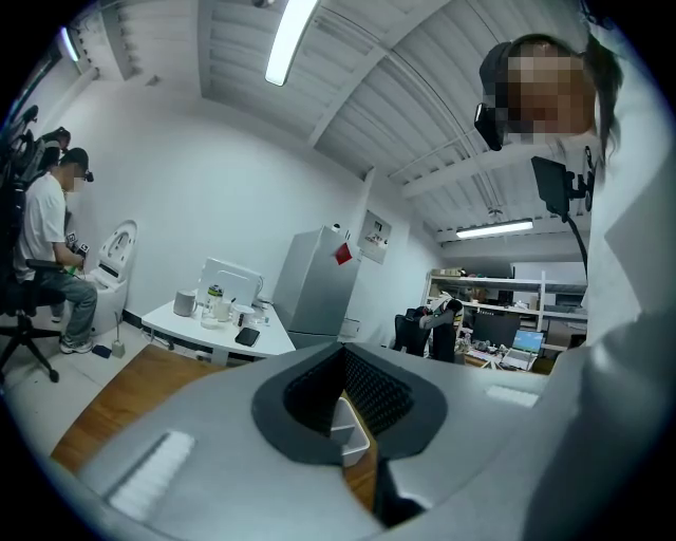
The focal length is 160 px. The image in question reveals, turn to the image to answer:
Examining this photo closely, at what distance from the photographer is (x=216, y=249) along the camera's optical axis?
130.6 centimetres

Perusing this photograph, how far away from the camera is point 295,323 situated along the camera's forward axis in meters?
1.11

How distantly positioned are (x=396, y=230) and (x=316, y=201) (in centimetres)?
123.6

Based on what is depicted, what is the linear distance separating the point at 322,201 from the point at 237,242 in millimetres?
1090

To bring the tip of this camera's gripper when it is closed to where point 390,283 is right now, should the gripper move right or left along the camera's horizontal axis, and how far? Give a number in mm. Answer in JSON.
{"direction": "right", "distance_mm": 710}

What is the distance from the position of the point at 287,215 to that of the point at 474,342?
2.86m

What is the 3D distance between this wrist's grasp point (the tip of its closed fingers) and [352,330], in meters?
1.87

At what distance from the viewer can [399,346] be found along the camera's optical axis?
1853 millimetres

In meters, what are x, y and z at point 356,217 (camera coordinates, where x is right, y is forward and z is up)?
(0.217, 2.046, 0.660)

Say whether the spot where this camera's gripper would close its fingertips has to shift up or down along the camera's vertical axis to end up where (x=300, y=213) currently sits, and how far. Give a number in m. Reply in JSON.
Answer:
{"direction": "up", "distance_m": 0.658}

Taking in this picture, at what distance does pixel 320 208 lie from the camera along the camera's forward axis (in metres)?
1.86

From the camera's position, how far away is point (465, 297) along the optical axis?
2.74 metres

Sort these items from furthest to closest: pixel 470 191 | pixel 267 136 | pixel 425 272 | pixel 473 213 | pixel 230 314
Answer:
1. pixel 425 272
2. pixel 473 213
3. pixel 470 191
4. pixel 267 136
5. pixel 230 314

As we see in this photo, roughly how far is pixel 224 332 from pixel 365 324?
67.78 inches

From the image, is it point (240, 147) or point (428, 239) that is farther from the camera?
point (428, 239)

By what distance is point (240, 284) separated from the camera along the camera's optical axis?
76.2cm

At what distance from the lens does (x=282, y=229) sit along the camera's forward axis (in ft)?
5.37

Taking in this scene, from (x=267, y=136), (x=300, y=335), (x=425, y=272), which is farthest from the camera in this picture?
(x=425, y=272)

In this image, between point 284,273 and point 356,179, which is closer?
point 284,273

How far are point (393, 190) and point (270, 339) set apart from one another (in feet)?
8.12

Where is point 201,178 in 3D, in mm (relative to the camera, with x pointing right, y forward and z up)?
(-1417, 1190, 909)

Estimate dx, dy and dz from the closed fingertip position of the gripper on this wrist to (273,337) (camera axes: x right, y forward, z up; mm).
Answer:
(-322, 569, -279)

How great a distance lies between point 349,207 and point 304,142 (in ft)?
3.52

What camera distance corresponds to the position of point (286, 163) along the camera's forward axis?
1.64 m

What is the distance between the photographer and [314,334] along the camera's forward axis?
122.0 cm

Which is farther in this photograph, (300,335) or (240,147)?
(240,147)

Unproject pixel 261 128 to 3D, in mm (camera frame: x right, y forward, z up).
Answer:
(-963, 1464, 1701)
